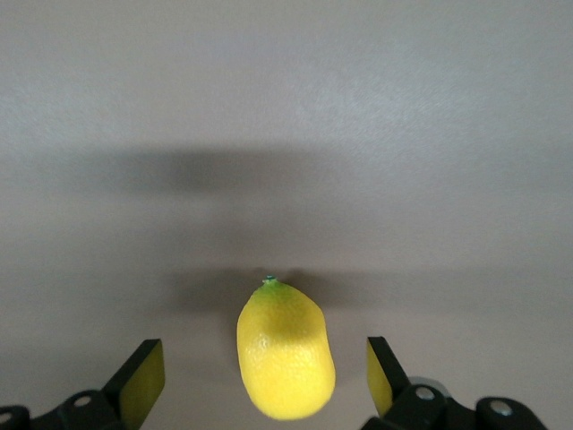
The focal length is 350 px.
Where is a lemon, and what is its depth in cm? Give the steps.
Location: (285, 358)
Edge pixels: (238, 357), (327, 339)
Span in pixels = √((327 - 238)² + (357 - 339)²) = 91 px
Actual span ≈ 5.5 cm
Depth = focal length × actual span / span in pixels = 350 × 5.5 / 91 = 21.2 cm
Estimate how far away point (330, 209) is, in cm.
23.4
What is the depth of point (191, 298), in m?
0.253
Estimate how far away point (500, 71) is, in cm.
21.0
